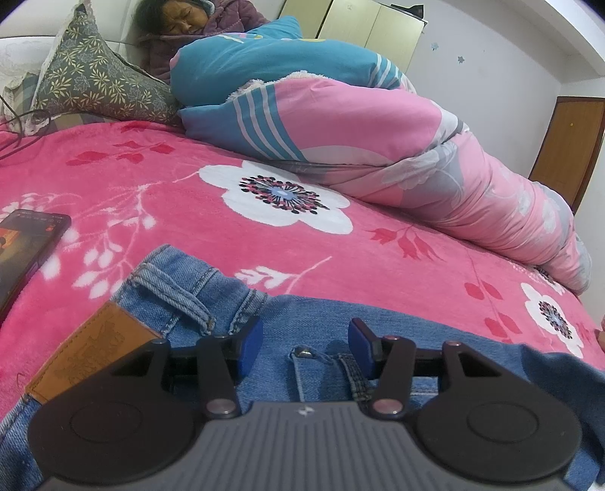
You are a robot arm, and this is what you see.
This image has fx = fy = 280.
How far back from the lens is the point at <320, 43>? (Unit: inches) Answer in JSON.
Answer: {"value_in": 17.8}
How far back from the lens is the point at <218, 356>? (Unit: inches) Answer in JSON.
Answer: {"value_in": 3.2}
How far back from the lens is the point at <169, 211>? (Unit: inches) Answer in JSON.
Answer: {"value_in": 10.3}
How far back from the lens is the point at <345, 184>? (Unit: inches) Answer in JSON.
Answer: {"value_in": 20.5}
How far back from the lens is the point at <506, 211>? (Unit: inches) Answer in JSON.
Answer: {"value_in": 20.6}
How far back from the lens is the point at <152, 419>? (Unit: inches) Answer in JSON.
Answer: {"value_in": 2.0}
